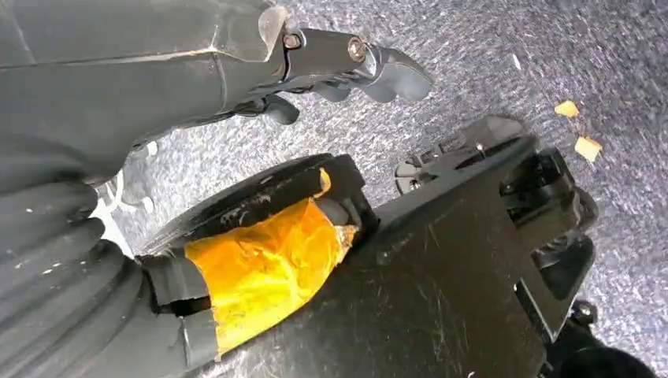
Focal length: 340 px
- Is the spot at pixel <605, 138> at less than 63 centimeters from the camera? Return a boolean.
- True
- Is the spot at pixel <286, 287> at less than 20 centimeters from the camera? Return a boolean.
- True
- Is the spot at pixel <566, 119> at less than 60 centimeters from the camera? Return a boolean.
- True
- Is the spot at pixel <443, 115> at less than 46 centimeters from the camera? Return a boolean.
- True
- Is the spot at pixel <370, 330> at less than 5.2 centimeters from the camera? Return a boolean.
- False
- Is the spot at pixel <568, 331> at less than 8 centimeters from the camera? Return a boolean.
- False
